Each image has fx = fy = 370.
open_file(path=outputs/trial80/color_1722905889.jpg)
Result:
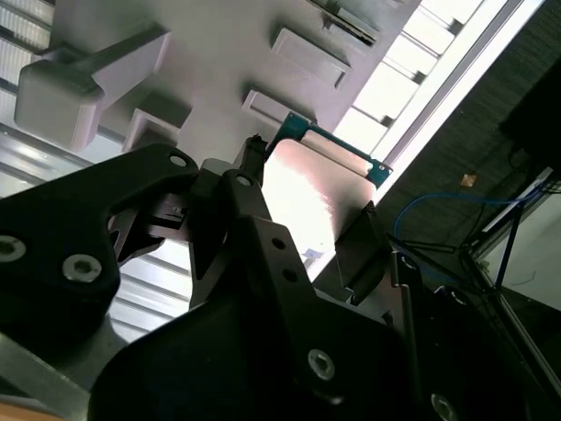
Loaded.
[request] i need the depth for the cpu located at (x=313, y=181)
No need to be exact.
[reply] 15 cm
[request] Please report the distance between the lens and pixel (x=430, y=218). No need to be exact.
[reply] 135 cm
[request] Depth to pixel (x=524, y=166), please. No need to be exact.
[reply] 123 cm
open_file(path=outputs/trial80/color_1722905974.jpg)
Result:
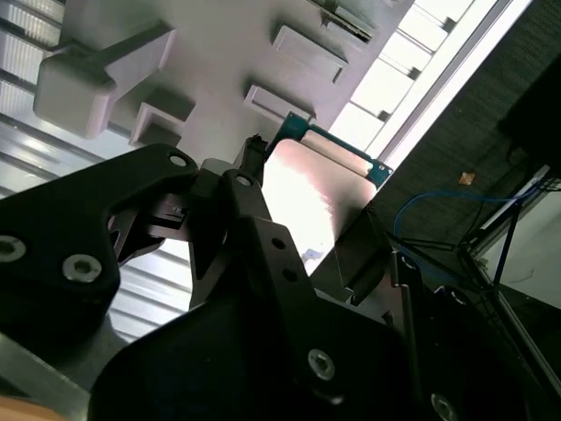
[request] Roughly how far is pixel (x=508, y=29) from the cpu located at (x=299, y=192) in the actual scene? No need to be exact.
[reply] 24 cm
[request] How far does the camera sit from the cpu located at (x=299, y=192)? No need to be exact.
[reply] 15 cm
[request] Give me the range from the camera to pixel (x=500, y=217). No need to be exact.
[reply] 108 cm
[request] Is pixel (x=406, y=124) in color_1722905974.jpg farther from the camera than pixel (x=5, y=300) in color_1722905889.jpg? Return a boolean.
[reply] True
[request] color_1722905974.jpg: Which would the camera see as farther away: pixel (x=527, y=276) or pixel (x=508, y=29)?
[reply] Pixel (x=527, y=276)
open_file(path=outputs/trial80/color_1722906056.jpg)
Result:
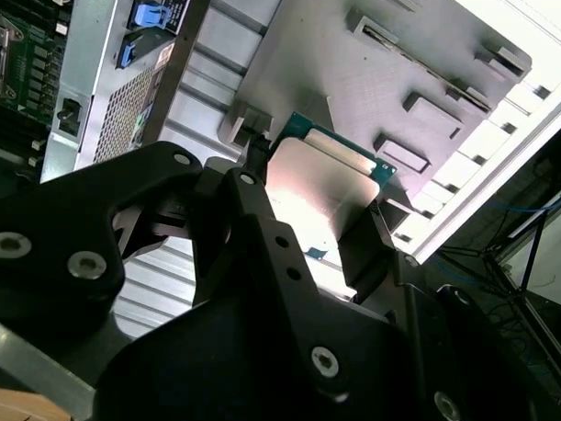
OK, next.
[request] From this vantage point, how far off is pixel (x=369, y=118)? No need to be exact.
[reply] 35 cm
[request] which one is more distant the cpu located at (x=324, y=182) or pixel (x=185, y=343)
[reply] The cpu located at (x=324, y=182)
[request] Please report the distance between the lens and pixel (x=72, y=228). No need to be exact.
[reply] 7 cm
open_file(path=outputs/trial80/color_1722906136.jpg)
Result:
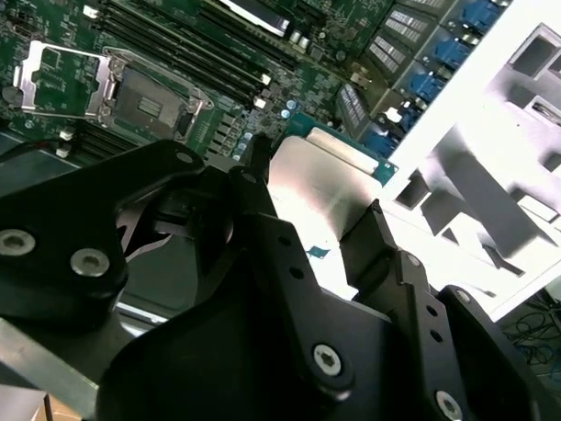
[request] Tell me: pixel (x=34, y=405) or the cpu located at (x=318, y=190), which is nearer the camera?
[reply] The cpu located at (x=318, y=190)
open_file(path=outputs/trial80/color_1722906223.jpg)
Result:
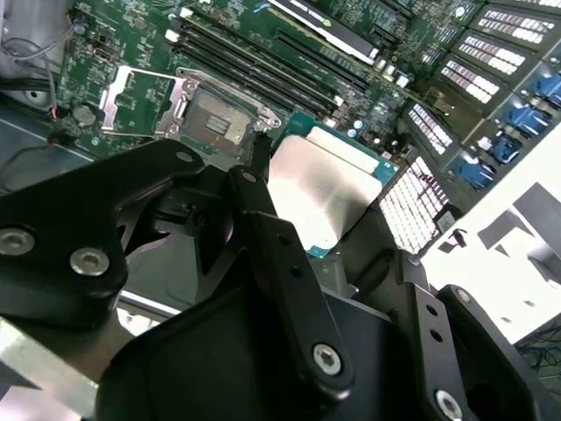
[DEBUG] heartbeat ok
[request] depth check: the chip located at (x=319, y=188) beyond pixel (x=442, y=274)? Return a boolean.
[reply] False
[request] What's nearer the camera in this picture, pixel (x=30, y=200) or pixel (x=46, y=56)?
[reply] Pixel (x=30, y=200)
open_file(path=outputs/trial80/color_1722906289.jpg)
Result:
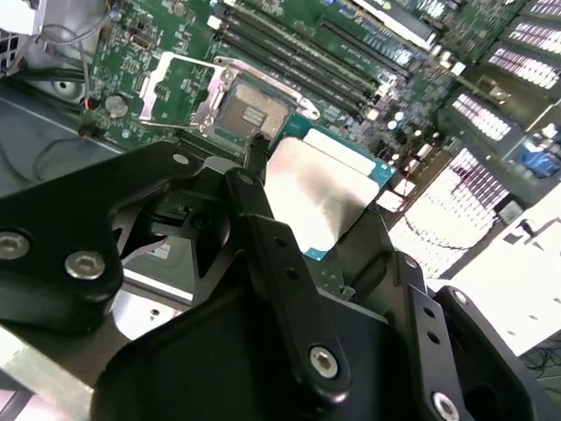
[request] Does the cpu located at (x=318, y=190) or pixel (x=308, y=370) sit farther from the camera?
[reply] The cpu located at (x=318, y=190)
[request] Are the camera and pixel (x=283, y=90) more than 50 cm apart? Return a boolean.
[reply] False
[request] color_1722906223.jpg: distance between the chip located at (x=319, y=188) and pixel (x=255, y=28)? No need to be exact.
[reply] 20 cm
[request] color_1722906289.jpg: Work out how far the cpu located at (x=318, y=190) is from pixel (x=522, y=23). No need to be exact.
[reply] 25 cm
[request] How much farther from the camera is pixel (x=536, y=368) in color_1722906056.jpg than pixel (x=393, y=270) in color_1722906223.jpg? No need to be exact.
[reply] 175 cm
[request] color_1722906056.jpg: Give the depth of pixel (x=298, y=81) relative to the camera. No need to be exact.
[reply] 33 cm
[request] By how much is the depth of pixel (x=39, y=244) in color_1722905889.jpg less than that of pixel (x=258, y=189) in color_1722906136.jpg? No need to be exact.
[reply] 5 cm
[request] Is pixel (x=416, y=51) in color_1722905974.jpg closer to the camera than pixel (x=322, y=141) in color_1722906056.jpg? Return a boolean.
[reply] False
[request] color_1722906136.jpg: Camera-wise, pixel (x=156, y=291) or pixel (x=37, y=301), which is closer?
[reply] Pixel (x=37, y=301)
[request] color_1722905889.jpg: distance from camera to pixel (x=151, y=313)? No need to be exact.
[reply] 44 cm
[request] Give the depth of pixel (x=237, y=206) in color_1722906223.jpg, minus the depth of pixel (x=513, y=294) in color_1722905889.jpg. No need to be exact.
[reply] -133 cm
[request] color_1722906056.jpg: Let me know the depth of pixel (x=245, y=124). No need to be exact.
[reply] 34 cm
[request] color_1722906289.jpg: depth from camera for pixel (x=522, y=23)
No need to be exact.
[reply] 28 cm
